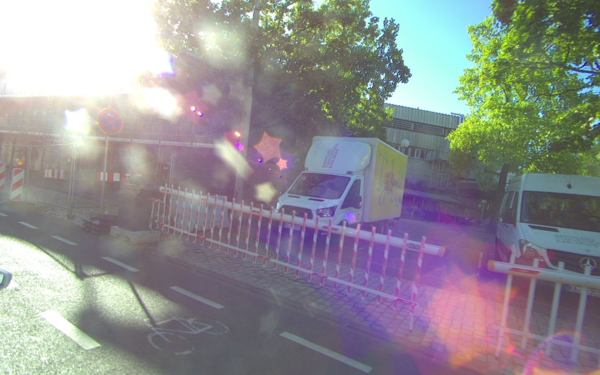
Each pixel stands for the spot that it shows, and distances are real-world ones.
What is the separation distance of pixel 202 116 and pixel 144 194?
8481 mm

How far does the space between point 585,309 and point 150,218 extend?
28.8ft

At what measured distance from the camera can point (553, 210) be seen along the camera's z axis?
287 inches

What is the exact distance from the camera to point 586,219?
6.98 m

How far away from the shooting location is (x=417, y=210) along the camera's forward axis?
3445 cm

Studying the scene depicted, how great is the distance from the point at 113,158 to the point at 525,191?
22890 mm

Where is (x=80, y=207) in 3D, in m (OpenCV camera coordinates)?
(-8.13, 0.41, 11.36)

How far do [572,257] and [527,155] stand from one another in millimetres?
16440

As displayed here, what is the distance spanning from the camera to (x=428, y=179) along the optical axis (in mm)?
46330

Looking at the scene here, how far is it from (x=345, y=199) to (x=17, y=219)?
28.0ft

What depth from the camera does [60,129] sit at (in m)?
23.9

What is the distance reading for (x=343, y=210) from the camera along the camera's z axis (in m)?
8.30

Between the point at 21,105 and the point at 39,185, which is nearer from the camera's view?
the point at 39,185

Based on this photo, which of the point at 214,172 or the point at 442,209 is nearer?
the point at 214,172

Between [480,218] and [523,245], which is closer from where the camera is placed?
[523,245]

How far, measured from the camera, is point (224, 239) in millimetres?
8366

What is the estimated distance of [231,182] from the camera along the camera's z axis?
44.0 ft

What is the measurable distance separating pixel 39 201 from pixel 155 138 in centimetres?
813

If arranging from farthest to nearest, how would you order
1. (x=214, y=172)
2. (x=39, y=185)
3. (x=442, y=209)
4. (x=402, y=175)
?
(x=442, y=209) > (x=39, y=185) > (x=214, y=172) > (x=402, y=175)

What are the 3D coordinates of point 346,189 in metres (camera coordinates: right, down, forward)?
(1.26, -0.17, 8.59)

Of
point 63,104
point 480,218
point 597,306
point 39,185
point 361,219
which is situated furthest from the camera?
point 480,218

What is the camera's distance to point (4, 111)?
91.7ft

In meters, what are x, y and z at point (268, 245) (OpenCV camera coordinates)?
(-0.89, 1.31, 8.44)
